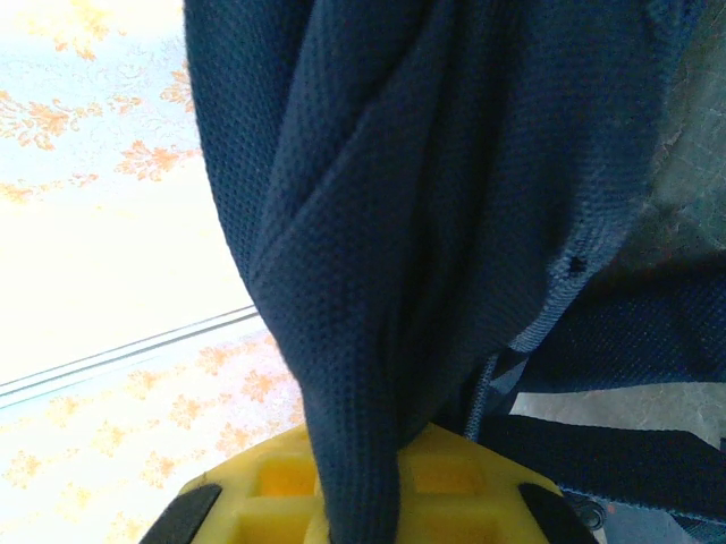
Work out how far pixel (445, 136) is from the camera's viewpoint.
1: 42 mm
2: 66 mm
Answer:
2: 66 mm
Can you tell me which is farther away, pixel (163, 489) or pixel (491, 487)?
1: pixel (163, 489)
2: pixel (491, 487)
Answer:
1: pixel (163, 489)
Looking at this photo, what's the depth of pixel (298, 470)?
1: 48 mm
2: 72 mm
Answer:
2: 72 mm
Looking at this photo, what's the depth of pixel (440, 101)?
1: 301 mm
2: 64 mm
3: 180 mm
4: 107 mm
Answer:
2: 64 mm
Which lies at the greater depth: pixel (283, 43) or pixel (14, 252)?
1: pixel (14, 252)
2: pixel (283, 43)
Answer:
1: pixel (14, 252)
